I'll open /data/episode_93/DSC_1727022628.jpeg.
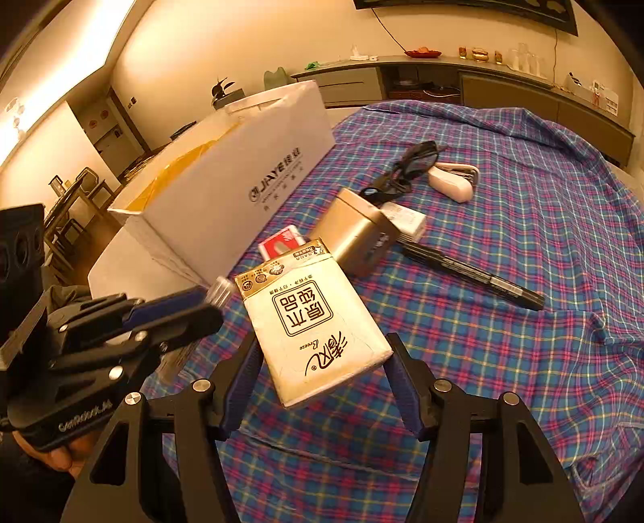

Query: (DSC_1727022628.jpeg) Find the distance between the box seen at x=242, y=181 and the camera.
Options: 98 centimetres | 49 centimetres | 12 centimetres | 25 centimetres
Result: 25 centimetres
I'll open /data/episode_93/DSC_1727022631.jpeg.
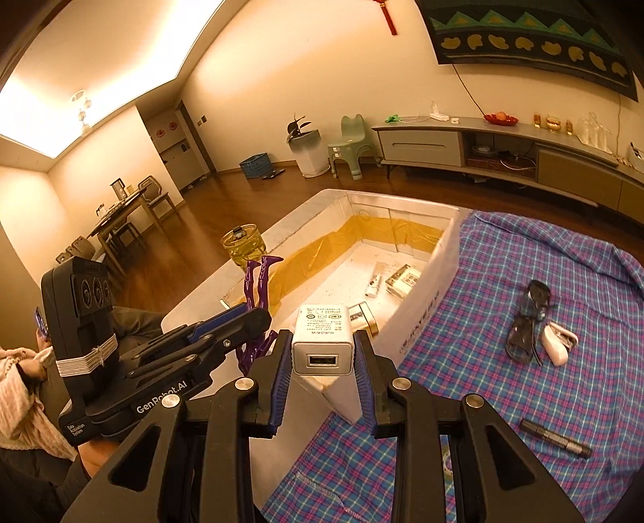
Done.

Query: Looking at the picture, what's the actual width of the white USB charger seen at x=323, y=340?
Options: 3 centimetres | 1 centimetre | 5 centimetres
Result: 3 centimetres
